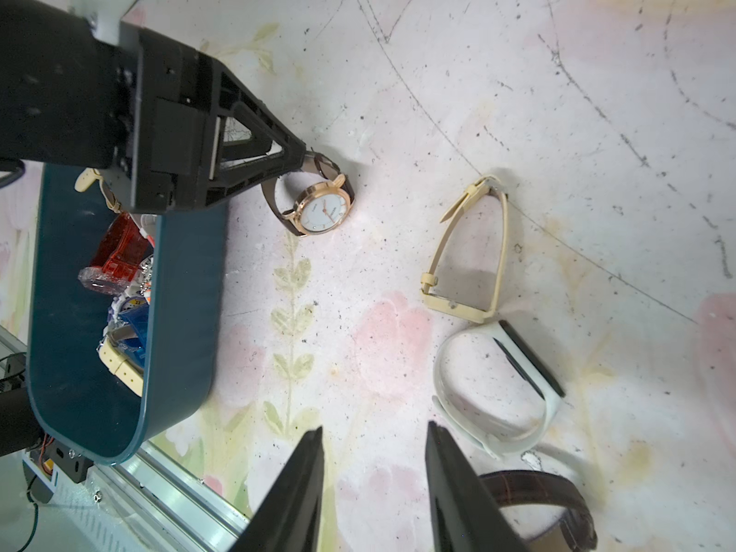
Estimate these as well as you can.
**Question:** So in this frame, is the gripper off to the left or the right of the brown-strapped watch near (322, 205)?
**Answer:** Right.

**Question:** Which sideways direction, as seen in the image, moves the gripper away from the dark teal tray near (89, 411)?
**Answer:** Right.

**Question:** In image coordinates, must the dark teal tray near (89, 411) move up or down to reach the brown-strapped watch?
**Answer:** Up.

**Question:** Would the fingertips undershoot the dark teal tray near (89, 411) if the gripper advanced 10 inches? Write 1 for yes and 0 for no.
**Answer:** 0

